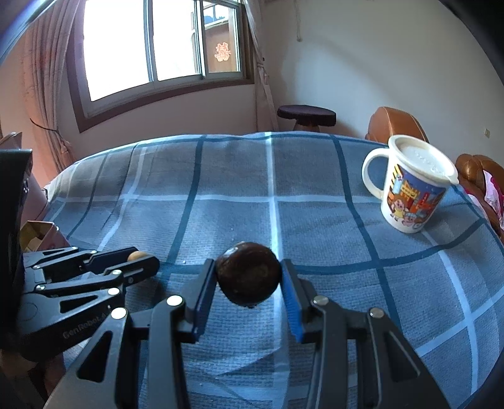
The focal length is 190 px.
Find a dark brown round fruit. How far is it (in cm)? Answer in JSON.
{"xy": [249, 270], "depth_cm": 10.6}
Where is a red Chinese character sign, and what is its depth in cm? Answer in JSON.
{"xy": [223, 54], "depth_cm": 150.7}
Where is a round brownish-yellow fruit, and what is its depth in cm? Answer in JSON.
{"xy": [137, 254], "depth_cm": 15.5}
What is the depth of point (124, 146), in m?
0.303
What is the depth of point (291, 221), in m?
0.208
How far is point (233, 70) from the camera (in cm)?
172.1
